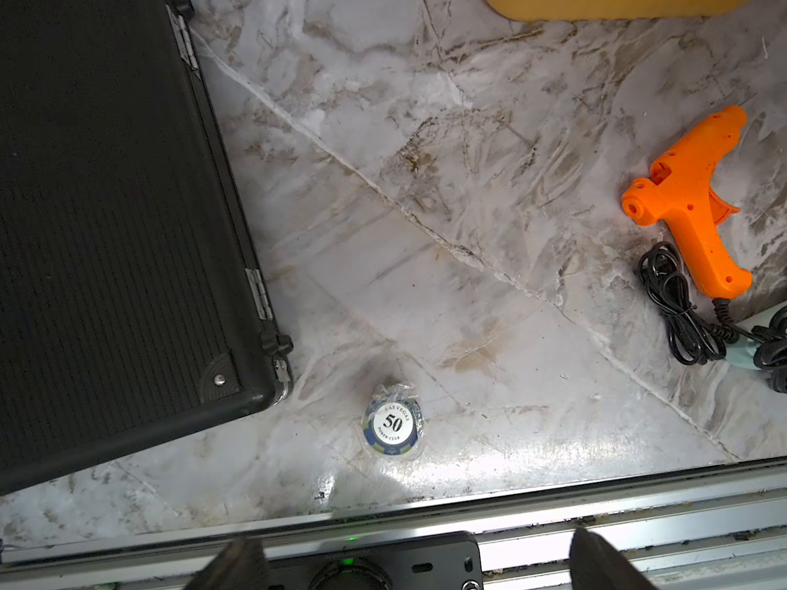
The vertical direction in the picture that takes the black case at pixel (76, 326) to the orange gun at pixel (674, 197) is up.
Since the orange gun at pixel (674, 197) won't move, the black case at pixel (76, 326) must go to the right in the image to meet it.
